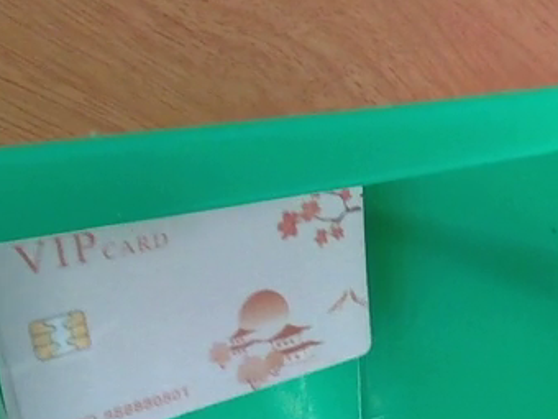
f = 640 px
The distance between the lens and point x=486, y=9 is 0.191 m.
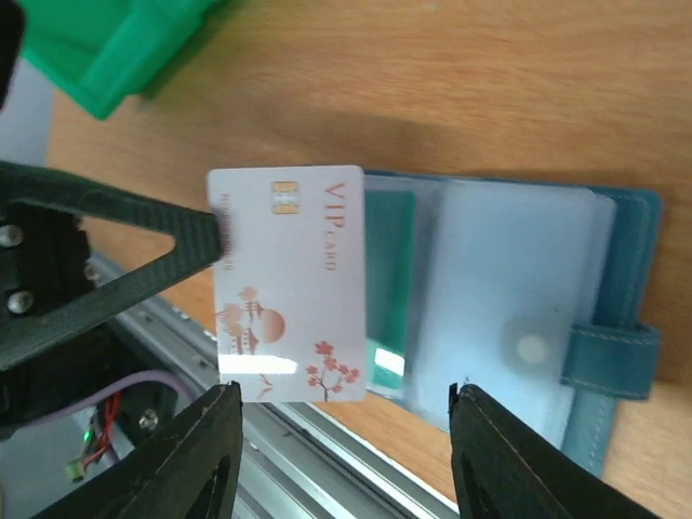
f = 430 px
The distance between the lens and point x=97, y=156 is 0.394 m.
